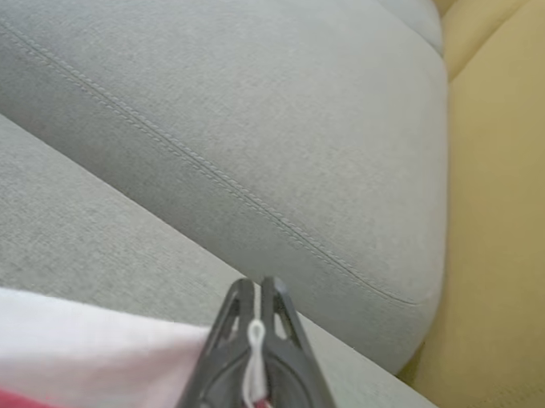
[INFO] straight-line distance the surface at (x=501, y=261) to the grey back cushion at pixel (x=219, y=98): 32.8 centimetres
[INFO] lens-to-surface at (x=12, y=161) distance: 19.4 centimetres
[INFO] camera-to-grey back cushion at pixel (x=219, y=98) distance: 37.1 centimetres
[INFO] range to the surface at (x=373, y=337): 34.4 centimetres
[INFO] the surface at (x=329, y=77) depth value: 52.2 centimetres
